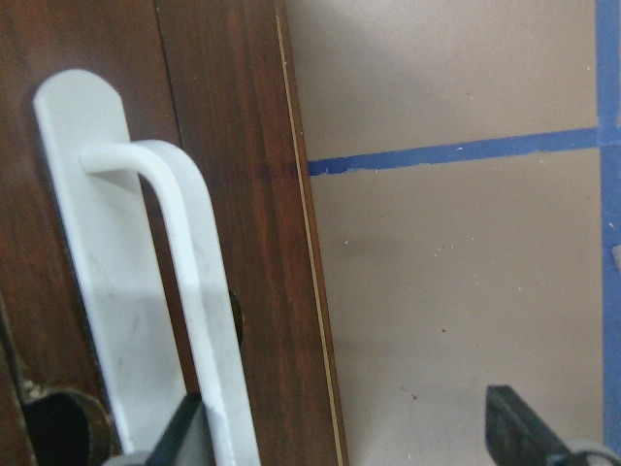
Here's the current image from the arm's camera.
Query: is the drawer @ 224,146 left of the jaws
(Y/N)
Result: Y.
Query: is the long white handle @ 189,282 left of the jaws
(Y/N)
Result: Y.
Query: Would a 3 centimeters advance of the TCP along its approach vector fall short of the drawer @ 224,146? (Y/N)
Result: Y.
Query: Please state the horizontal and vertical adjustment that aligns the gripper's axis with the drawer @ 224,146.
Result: 5.2 centimeters left, 9.4 centimeters up.
